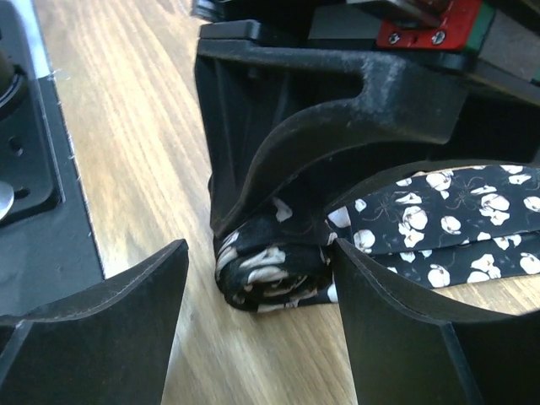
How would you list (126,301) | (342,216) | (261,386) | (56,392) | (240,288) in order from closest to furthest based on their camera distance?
1. (56,392)
2. (126,301)
3. (240,288)
4. (261,386)
5. (342,216)

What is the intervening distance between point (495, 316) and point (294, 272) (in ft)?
0.226

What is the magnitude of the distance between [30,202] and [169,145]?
8.2cm

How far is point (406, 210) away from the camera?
7.24 inches

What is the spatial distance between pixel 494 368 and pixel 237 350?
12.8 centimetres

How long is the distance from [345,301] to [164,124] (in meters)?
0.161

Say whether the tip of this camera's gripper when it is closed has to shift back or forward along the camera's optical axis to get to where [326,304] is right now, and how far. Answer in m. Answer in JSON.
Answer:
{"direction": "forward", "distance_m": 0.019}

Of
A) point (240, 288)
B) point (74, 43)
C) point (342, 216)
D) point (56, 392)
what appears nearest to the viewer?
point (56, 392)

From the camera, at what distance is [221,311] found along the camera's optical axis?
0.163m

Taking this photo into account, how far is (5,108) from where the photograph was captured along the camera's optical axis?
202 millimetres

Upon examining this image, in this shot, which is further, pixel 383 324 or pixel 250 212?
pixel 250 212

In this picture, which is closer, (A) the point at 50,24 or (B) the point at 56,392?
(B) the point at 56,392

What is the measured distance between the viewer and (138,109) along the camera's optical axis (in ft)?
0.727

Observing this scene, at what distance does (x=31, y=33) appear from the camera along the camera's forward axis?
9.91 inches

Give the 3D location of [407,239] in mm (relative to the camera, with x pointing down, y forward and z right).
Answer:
(19, 179, 73)

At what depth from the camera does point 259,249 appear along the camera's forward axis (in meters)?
0.123

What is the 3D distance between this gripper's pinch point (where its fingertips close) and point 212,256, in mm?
38

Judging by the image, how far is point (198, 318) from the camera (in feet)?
0.528

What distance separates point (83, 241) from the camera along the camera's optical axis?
176mm

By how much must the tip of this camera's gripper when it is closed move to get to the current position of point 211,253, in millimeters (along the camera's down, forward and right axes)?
(7, 28, -26)

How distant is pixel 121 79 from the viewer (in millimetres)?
233

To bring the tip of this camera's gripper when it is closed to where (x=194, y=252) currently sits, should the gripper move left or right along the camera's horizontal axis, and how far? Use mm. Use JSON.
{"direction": "left", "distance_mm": 35}

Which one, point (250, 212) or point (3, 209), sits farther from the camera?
point (3, 209)

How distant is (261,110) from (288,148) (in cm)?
2.9

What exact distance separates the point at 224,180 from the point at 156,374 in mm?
75

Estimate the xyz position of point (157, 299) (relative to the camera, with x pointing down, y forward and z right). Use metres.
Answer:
(0.032, 0.110, -0.038)

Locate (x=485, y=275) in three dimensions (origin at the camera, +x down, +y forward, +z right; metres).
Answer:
(0.039, 0.178, 0.116)
